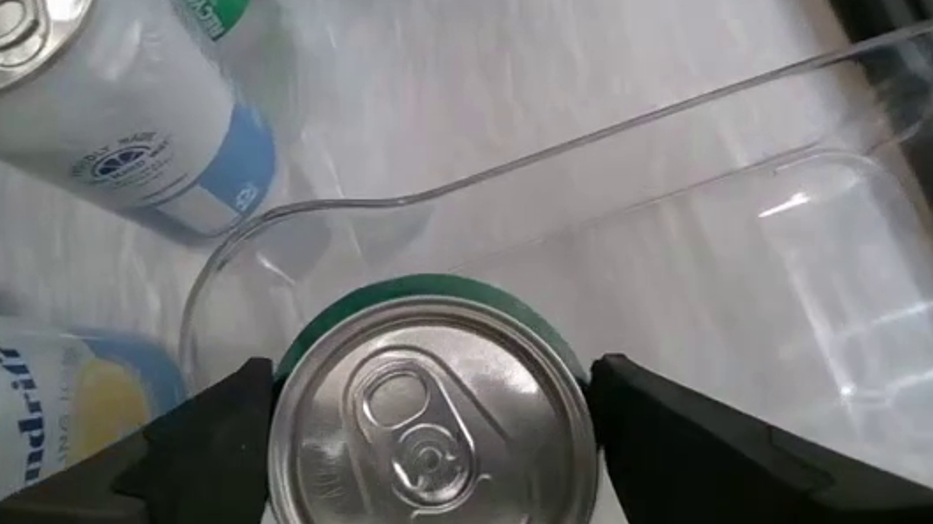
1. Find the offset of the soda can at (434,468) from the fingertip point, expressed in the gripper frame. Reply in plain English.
Head 0.3 centimeters to the left, 0.5 centimeters down and 2.0 centimeters back.
